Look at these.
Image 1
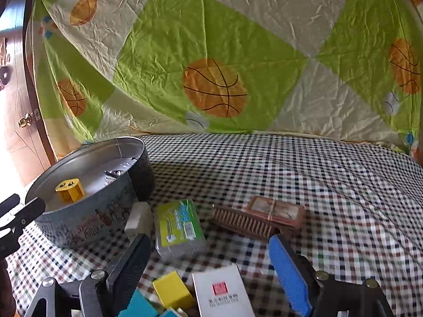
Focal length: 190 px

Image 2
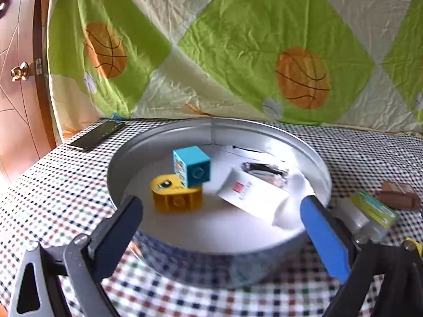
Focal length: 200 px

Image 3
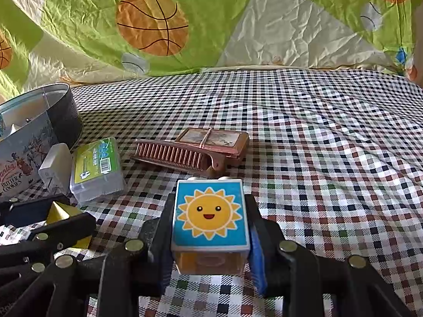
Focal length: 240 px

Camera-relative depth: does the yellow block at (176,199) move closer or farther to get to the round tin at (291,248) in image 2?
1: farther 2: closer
2: closer
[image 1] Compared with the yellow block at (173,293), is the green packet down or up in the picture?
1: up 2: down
1: up
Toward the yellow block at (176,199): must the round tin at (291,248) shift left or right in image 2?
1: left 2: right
1: left
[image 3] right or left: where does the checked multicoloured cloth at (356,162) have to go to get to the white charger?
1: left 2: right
1: left
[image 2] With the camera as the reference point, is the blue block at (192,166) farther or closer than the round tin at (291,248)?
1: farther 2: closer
1: farther
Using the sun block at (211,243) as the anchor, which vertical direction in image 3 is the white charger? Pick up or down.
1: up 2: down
1: up
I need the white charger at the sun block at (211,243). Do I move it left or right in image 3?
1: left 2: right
2: right
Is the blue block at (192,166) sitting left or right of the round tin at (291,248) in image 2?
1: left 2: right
1: left
